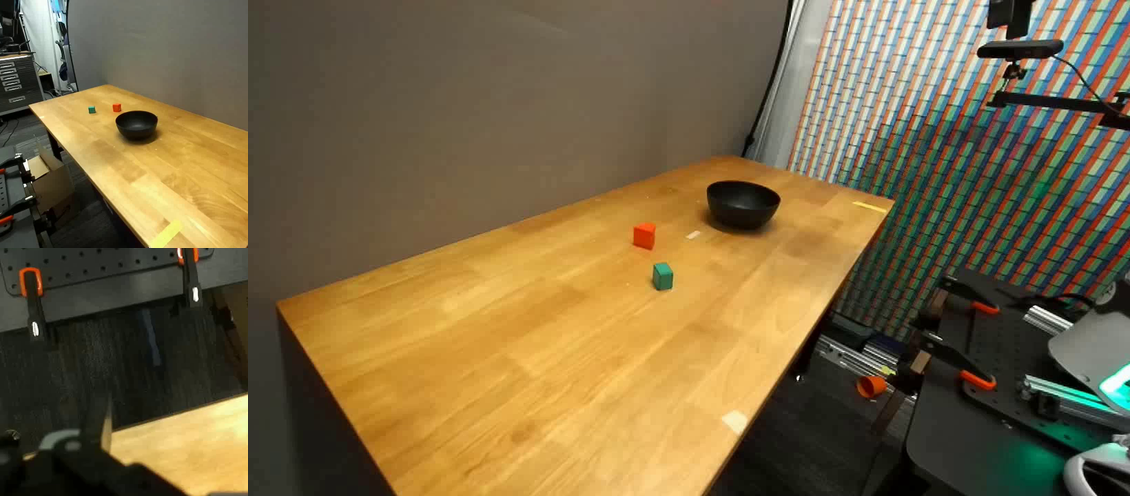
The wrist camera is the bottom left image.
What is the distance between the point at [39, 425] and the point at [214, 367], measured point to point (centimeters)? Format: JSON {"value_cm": 62}
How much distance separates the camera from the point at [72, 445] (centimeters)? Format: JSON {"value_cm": 11}
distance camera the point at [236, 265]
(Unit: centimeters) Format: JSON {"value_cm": 57}
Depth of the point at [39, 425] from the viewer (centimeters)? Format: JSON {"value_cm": 134}
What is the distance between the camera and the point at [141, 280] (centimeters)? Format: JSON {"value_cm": 57}
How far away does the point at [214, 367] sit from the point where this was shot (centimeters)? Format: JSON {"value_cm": 132}
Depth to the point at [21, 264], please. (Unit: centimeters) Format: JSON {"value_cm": 57}
